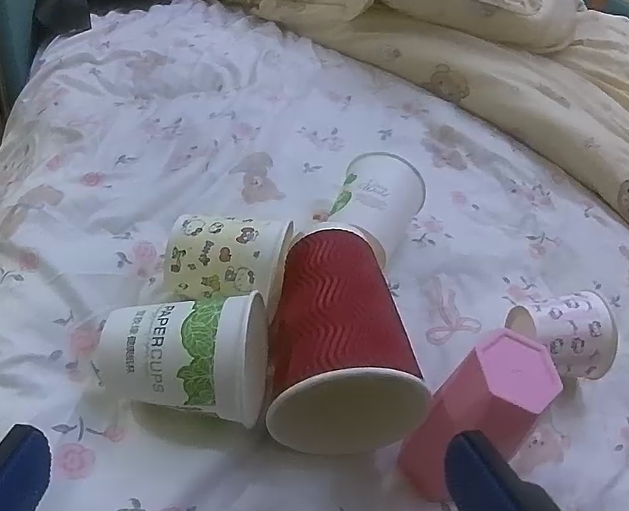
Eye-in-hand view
<question>Estimate the camera's range to the point at 370,431. Give it in meters. Round it. Just the number.</question>
<answer>0.24</answer>
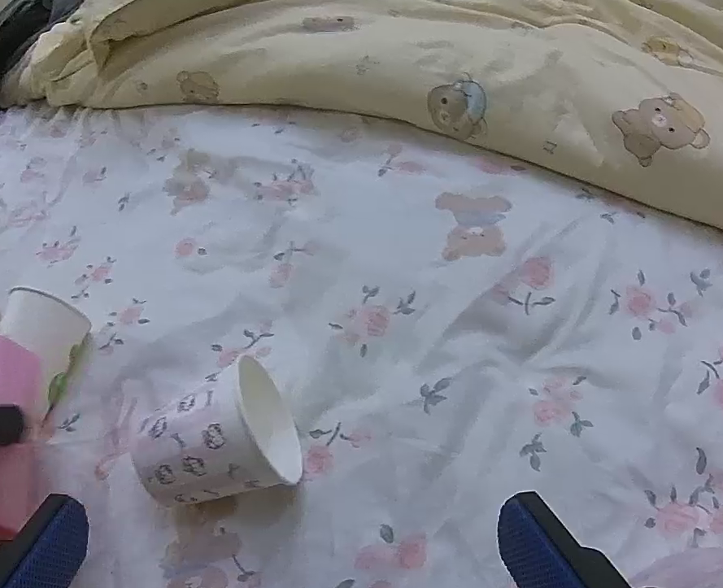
<question>Estimate the camera's range to the point at 47,430. Give it in meters. Round it. Just the number.</question>
<answer>0.29</answer>
